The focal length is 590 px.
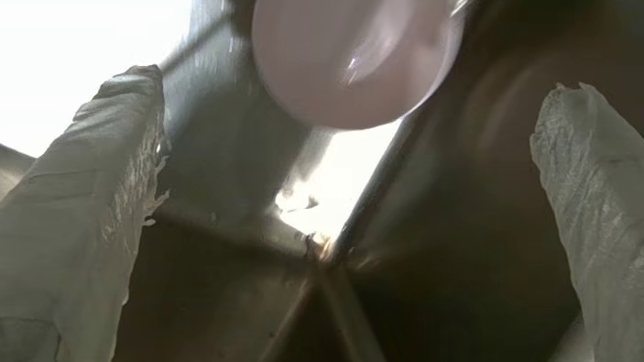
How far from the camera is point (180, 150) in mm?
393

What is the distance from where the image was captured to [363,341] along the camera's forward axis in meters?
0.380

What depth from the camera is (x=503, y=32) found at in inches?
13.97

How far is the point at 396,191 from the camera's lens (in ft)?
1.357

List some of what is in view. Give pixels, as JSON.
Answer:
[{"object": "pale pink bowl", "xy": [354, 22]}]

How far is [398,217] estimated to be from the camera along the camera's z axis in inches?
16.10
